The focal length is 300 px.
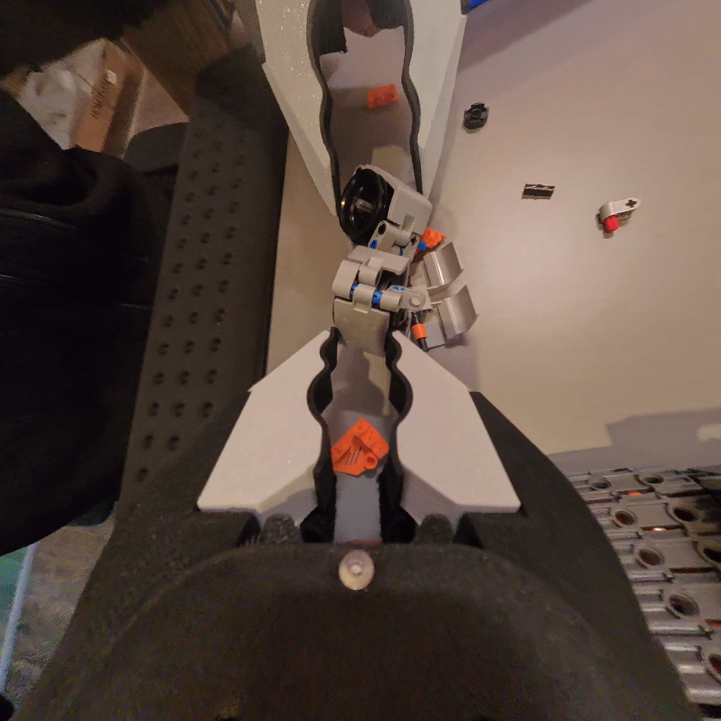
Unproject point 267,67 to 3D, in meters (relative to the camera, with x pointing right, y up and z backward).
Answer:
(-0.038, 0.121, -0.124)

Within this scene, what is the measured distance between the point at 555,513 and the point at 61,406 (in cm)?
28.7

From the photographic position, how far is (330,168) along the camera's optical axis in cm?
14.2

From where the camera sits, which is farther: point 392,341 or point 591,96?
point 591,96

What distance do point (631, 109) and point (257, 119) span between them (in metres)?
0.253

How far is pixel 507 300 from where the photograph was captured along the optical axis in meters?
0.172

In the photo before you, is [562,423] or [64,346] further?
[64,346]

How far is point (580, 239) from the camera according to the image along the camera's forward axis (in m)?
0.168

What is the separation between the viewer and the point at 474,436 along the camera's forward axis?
0.079m

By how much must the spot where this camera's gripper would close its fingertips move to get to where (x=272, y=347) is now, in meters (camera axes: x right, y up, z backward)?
(-0.063, -0.006, -0.061)

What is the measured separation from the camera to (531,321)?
6.53 inches

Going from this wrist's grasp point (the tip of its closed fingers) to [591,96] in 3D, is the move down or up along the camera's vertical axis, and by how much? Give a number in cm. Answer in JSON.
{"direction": "up", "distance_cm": 14.5}

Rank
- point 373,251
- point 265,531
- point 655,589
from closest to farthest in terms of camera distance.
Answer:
point 265,531 → point 655,589 → point 373,251

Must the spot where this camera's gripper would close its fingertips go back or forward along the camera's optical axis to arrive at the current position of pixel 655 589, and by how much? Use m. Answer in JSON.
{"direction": "back", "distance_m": 0.068}

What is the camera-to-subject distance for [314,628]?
0.043 metres

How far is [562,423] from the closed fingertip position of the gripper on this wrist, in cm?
11.0

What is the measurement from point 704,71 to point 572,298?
14.7cm

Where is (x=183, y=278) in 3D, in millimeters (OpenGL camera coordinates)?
(-132, 62, -226)

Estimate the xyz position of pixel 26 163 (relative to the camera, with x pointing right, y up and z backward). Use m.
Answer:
(-0.229, 0.135, -0.207)

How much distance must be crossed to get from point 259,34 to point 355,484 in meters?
0.211

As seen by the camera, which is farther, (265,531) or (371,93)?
(371,93)

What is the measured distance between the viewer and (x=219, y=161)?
0.244 meters

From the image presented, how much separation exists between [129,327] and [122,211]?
101 mm

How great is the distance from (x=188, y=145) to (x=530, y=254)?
288 mm

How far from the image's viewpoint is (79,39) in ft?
0.876

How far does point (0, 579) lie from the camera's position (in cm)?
129.5

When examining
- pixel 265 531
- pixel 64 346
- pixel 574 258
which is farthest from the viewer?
pixel 64 346
